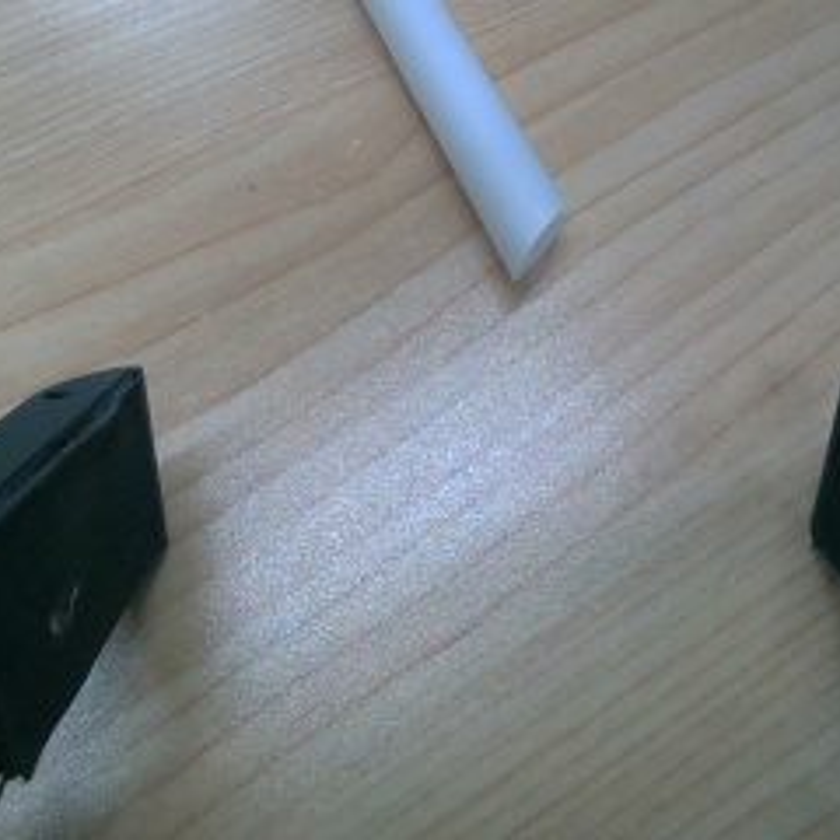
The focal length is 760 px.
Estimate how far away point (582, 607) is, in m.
0.098
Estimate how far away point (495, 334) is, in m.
0.114
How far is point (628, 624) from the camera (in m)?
0.097
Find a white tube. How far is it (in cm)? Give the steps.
Pixel: (481, 148)
Edge pixels: (439, 142), (507, 105)
Size in pixels = sqrt((507 - 439)^2 + (142 - 105)^2) = 77 px
Physical size: about 1.2 cm
Depth = focal length * physical size / size in pixels = 760 * 1.2 / 77 = 11.8 cm
